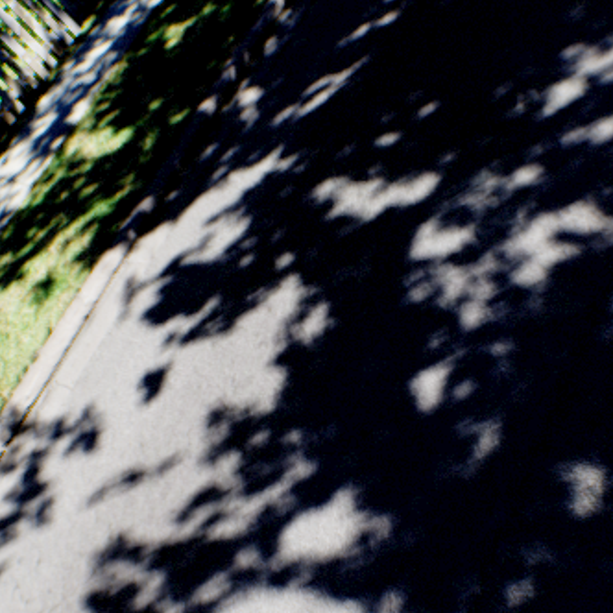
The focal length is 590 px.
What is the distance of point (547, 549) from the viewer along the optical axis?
9.36ft

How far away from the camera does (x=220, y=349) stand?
190 inches

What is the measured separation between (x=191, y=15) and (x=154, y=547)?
6.09 meters

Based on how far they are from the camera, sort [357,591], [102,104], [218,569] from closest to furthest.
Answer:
1. [357,591]
2. [218,569]
3. [102,104]

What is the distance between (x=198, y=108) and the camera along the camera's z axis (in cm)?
654

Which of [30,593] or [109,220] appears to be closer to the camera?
[30,593]

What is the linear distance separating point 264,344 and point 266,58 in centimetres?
345

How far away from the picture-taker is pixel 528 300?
3632 mm

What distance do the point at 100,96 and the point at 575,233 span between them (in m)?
6.08

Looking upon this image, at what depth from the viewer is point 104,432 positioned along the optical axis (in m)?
5.05

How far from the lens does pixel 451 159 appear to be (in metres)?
4.56

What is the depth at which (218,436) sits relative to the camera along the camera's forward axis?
14.4ft

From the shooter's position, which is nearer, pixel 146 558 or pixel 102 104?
pixel 146 558

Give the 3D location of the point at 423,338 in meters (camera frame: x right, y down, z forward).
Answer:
(0.80, 0.22, 3.90)

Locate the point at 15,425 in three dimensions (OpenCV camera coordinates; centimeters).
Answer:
(-256, 110, 564)

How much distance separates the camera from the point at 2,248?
715cm

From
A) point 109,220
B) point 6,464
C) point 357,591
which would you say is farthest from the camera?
point 109,220

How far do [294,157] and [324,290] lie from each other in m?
1.56

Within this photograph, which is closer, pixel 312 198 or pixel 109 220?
pixel 312 198

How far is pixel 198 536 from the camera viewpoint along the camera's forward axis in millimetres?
4054

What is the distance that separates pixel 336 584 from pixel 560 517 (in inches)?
53.9

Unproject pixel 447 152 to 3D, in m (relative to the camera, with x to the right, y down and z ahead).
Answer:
(1.11, -1.17, 4.62)

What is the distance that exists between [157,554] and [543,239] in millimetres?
3420
